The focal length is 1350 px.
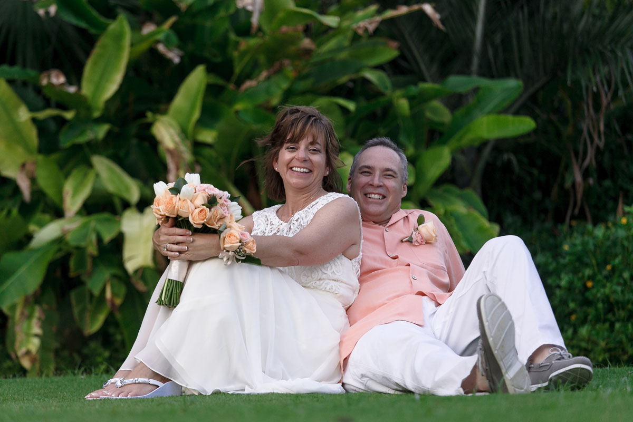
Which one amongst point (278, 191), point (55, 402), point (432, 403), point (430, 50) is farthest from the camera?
point (430, 50)

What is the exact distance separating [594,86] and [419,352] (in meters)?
5.92

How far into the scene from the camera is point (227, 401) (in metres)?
4.91

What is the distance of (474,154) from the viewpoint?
44.4 ft

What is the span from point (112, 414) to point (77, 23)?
709 cm

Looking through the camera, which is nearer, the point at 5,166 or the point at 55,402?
the point at 55,402

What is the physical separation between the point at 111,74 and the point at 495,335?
672 cm

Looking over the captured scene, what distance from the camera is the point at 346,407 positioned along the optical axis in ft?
14.3

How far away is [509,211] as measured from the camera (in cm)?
1425

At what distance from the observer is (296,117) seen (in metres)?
6.71

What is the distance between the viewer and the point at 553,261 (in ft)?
36.8

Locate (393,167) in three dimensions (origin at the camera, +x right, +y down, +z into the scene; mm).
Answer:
(413, -233, 7199)

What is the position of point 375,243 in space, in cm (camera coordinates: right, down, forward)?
(31, 17, 704)

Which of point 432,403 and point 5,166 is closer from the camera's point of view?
point 432,403

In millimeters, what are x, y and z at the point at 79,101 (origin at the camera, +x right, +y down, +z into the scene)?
(-1888, -878, 10750)

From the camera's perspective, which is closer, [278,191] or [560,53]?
[278,191]

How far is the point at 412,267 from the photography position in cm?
667

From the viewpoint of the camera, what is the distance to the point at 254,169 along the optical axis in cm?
1213

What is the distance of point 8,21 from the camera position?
12203mm

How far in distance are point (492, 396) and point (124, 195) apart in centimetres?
629

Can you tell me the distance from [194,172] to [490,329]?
6130mm

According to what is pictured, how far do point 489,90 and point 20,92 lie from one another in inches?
163

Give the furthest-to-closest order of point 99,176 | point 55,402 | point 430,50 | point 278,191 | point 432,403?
point 430,50, point 99,176, point 278,191, point 55,402, point 432,403
